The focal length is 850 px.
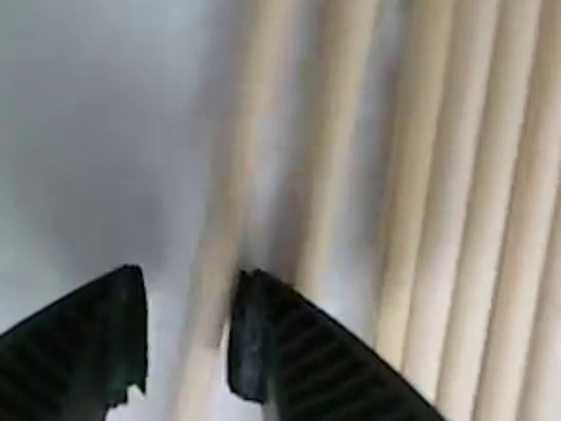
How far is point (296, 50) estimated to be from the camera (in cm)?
13.9

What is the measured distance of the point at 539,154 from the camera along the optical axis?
14.7 cm

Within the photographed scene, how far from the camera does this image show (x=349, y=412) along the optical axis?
0.10 metres

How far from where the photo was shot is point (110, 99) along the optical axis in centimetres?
13.6

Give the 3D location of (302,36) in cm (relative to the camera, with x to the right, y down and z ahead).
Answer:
(0.4, -2.8, 13.8)

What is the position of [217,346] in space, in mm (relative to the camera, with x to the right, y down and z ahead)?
(-11, 24, 155)

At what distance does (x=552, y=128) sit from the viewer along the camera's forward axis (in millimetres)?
146

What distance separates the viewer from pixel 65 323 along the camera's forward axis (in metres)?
0.12

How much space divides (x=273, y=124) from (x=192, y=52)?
0.73 inches

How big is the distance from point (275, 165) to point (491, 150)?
3.6 cm

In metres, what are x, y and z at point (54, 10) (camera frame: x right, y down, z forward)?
(-0.035, -0.031, 0.129)

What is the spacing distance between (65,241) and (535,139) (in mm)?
80

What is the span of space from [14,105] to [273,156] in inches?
1.73

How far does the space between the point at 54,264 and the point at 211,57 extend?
1.76 inches

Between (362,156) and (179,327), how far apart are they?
0.147 feet

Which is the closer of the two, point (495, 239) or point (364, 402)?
point (364, 402)

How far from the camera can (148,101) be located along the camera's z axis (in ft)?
0.45

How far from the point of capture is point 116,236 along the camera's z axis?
145 mm

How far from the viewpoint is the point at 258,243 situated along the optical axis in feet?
0.49
